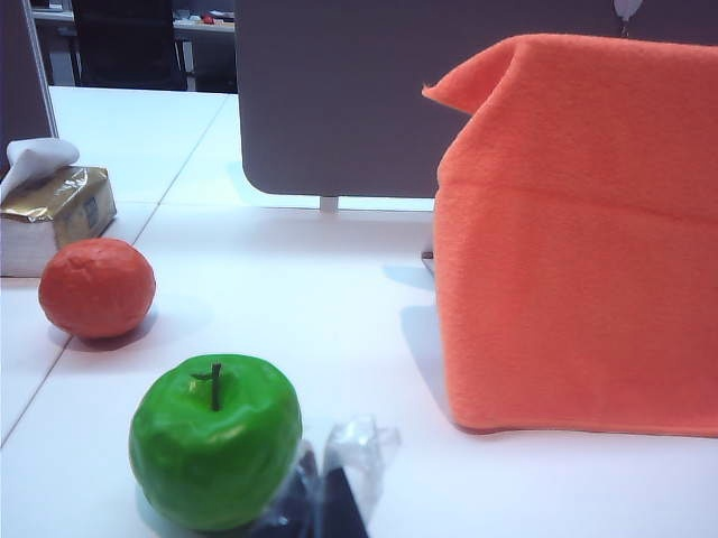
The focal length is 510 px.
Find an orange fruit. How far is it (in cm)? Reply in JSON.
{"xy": [97, 287], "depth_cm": 34.1}
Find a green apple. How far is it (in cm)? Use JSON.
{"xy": [214, 443], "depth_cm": 21.6}
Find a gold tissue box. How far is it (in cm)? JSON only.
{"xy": [56, 206], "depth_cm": 43.9}
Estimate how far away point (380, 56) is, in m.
0.544
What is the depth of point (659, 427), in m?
0.334
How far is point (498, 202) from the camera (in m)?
0.306
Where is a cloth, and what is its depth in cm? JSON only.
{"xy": [583, 258], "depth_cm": 31.9}
